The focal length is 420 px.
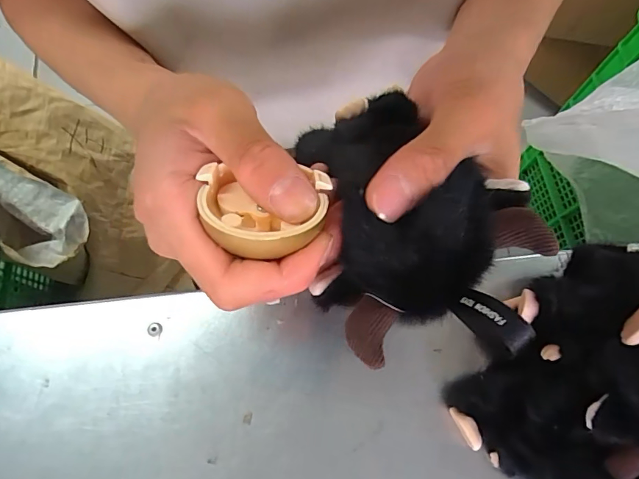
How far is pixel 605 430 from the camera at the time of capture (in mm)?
212

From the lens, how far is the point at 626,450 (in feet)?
0.694

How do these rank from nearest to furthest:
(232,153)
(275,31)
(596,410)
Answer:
(232,153), (596,410), (275,31)

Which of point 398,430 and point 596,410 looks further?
point 398,430

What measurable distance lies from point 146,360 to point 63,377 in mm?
53

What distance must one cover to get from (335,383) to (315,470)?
0.053 meters

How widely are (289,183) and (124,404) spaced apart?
0.202 metres

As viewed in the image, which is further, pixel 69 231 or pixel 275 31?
pixel 69 231

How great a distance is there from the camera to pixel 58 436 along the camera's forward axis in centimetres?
26.1

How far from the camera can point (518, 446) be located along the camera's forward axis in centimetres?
24.6

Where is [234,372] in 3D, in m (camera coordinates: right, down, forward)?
(-0.056, 0.087, 0.276)

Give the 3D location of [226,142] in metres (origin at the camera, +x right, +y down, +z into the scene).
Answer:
(-0.036, -0.037, 0.162)

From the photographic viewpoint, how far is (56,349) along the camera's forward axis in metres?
0.276

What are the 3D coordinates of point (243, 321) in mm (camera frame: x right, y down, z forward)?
(-52, 56, 286)

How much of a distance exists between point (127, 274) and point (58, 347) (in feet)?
1.860

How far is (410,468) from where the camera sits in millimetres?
258

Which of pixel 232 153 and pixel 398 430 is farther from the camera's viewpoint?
pixel 398 430

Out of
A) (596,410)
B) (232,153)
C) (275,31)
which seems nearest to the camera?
(232,153)

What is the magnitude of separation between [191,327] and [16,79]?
0.547 m

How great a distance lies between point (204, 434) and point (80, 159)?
560 millimetres

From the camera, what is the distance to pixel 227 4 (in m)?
0.300

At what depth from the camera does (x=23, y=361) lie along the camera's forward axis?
0.274m

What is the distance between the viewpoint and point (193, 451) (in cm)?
26.0
